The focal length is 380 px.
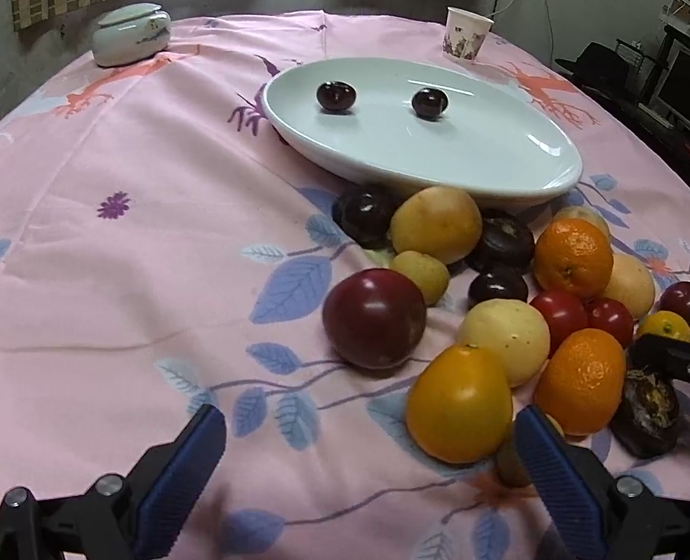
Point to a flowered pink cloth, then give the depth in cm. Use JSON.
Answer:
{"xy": [92, 293], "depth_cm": 16.7}

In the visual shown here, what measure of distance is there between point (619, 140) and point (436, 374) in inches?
17.91

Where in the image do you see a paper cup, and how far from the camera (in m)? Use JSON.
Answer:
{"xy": [467, 35], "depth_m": 0.456}

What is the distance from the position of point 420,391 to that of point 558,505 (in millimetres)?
60

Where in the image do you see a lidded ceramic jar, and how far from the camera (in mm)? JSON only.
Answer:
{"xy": [132, 33], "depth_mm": 414}

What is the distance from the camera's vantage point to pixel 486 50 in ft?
1.84

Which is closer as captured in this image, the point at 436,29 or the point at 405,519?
the point at 405,519

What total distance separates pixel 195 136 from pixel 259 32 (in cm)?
39.6

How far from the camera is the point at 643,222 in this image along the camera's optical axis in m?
0.26

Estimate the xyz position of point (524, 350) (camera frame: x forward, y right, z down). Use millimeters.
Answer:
(128, 67, 26)

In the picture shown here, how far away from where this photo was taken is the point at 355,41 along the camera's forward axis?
0.51 meters

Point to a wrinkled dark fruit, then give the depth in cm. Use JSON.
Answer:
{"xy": [649, 410], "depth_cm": 11.9}

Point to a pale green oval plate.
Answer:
(430, 177)

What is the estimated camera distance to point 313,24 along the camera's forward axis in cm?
56.0

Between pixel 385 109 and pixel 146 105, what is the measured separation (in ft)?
0.79

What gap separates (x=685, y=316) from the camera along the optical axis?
15.6cm

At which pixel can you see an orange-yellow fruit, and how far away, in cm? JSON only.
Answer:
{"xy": [458, 404], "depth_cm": 11.2}

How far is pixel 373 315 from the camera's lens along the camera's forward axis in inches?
5.32

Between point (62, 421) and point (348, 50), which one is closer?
point (62, 421)

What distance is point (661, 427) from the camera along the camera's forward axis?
0.12 m

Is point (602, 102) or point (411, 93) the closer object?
point (411, 93)

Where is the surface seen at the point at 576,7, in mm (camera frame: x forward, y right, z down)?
(959, 856, -1073)

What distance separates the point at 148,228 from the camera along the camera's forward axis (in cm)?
20.1
